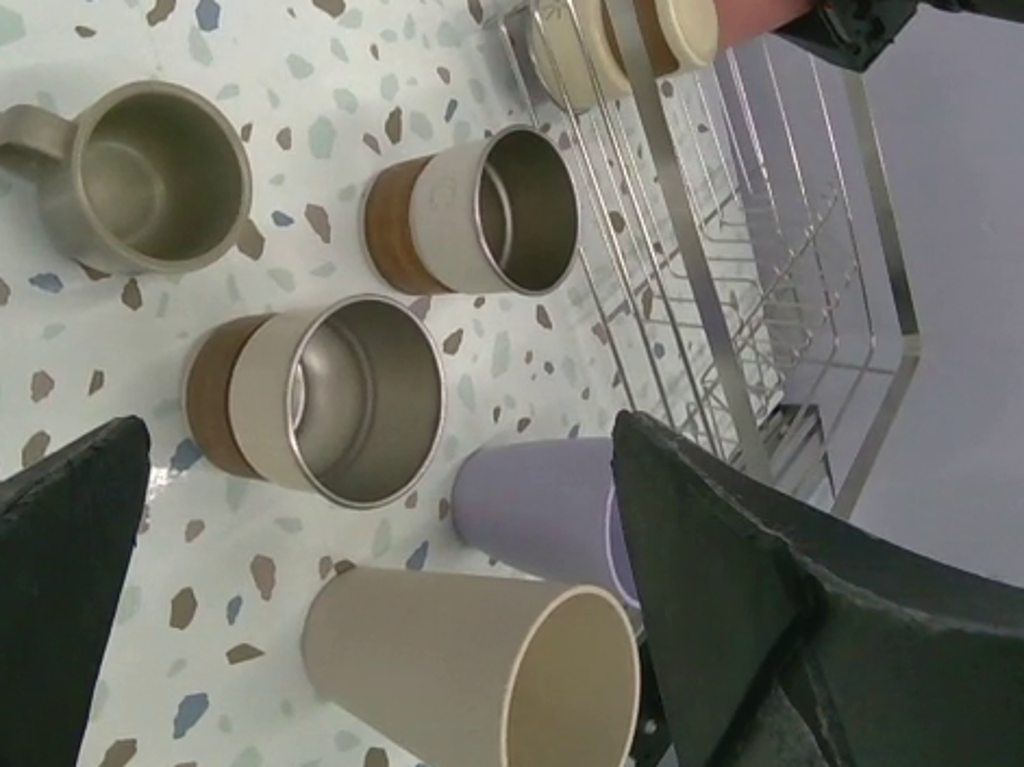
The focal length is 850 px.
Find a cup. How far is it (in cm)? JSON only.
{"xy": [505, 681], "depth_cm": 28.6}
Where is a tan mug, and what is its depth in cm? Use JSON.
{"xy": [470, 218], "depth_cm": 36.0}
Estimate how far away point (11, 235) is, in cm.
30.3
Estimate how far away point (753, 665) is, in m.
0.087
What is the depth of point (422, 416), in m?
0.341
